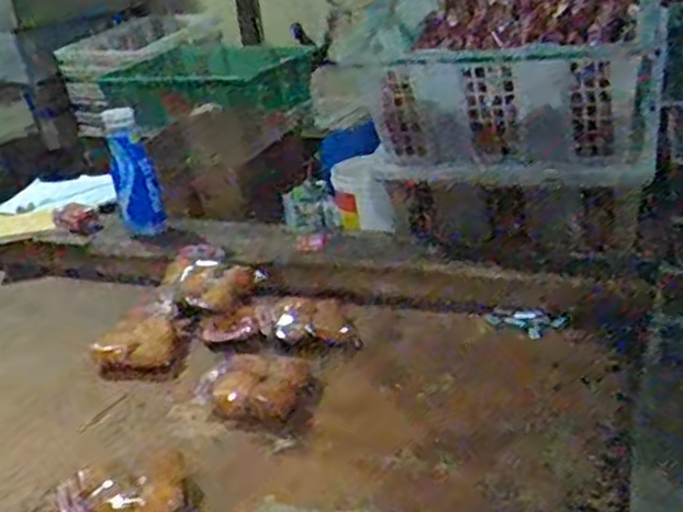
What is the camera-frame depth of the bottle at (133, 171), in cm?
113.4
